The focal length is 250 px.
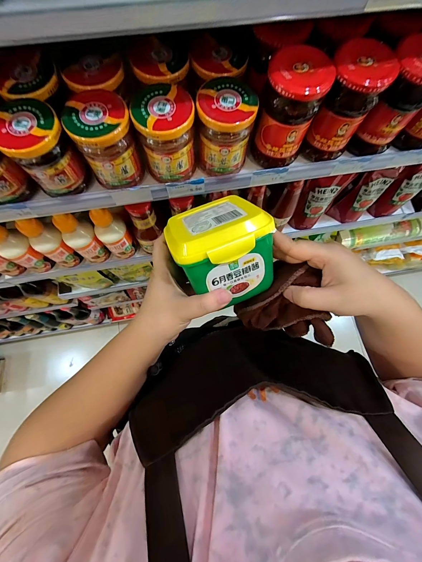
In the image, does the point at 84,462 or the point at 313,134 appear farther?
the point at 313,134

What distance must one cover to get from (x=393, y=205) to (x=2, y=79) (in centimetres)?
67.4

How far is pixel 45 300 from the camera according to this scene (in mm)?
768

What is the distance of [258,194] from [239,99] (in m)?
0.160

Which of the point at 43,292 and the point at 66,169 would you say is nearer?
the point at 66,169

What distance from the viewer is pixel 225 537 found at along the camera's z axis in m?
0.141

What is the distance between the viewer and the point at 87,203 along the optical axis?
33.3 centimetres

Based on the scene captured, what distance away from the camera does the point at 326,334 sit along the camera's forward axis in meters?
0.277

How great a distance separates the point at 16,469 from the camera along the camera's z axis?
0.236m

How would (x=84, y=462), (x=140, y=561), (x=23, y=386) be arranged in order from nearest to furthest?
1. (x=140, y=561)
2. (x=84, y=462)
3. (x=23, y=386)

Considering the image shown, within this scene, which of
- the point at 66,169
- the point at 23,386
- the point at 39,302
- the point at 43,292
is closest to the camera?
the point at 66,169

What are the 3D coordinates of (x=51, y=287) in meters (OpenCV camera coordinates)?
(-0.453, 0.019, 0.713)

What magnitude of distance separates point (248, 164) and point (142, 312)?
25.2 centimetres

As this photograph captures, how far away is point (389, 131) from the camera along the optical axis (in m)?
0.310

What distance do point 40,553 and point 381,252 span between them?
1.054 m

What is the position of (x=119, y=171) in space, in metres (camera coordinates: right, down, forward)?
(-0.106, -0.127, 0.293)

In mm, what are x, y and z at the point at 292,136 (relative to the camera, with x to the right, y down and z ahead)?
(93, -166, 289)

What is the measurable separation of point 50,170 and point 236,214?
212 millimetres

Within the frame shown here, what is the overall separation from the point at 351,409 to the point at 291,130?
0.283m

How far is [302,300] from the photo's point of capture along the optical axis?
0.766 ft

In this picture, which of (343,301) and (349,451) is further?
(343,301)

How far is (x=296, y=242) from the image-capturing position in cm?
23.7

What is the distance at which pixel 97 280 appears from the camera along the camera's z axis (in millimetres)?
639
